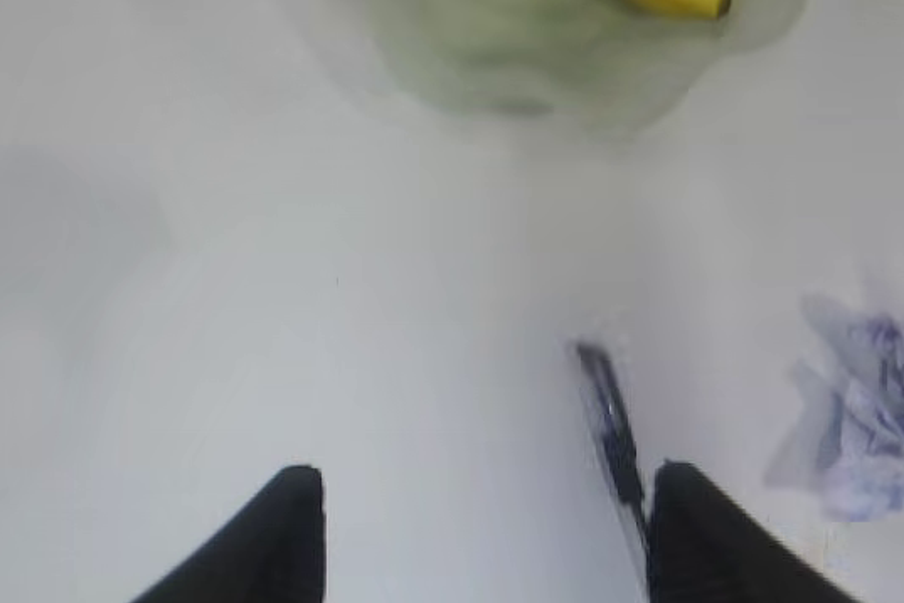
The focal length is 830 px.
Q: What does the arm have to do, in the gripper's frame, to bring its fingertips to the plate at (490, 31) in cm? Roughly is fine. Positive means right and up and forward.
A: (0, 6, 27)
Q: In a straight line, how far is the paper at (903, 418) from the fingertips in cm? Roughly is fine.
A: 26
